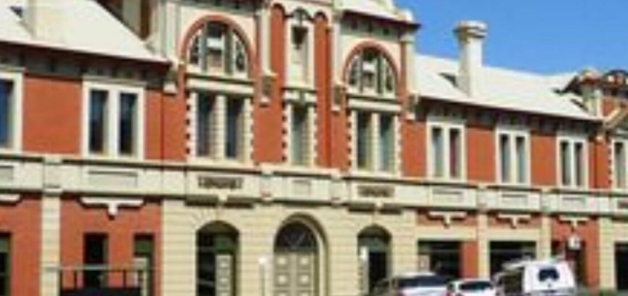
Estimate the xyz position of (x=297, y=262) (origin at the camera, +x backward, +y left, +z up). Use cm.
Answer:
(-4695, 57, -395)

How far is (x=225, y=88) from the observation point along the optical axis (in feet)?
147

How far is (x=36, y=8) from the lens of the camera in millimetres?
40764

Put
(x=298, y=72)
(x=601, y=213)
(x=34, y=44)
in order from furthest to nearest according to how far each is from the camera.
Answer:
(x=601, y=213) → (x=298, y=72) → (x=34, y=44)

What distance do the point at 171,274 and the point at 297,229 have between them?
585 cm

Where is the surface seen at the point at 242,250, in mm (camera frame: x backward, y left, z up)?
(-44644, 2299, -3338)

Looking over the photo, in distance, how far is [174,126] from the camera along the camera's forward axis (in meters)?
43.4

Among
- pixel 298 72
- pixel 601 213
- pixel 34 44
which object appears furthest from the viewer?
pixel 601 213

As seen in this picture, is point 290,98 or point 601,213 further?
point 601,213

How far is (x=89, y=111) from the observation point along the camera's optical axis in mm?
41564

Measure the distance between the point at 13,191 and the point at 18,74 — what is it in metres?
3.41

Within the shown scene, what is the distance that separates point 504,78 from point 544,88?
7.58 ft

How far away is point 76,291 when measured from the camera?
34.6m

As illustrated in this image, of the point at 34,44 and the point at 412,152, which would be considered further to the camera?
the point at 412,152

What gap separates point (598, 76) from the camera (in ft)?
197

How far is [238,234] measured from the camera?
44.6m

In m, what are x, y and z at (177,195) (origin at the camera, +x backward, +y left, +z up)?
(-43.03, 4.25, -1.47)

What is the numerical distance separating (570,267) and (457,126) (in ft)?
24.0

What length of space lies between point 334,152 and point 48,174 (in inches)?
459

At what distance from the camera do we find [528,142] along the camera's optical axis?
5617cm

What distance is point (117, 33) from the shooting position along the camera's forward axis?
143ft

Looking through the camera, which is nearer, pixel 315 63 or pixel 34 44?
pixel 34 44

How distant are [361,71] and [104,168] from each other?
12.0 metres
